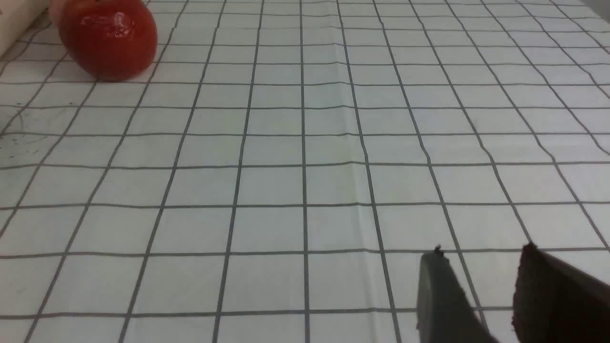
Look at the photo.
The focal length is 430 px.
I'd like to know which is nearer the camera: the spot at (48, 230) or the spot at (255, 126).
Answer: The spot at (48, 230)
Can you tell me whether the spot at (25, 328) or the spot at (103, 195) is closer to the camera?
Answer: The spot at (25, 328)
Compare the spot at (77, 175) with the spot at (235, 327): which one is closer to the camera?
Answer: The spot at (235, 327)
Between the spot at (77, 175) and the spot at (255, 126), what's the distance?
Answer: About 136 mm
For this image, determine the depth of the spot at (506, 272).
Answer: About 252 mm
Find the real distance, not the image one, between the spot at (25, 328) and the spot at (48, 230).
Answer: About 69 mm
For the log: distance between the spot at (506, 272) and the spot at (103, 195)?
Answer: About 265 mm
